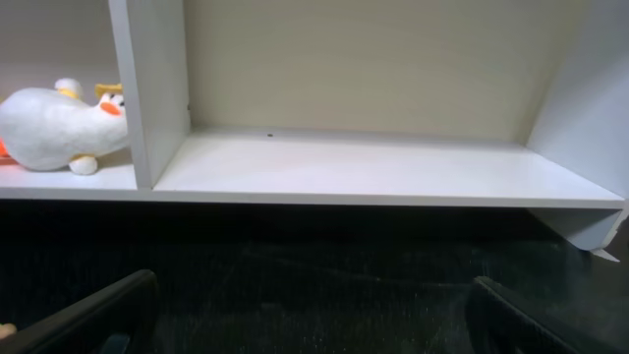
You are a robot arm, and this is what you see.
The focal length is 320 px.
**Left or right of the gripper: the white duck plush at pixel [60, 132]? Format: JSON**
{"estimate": "left"}

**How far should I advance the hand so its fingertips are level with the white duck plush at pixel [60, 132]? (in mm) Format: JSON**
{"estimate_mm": 195}

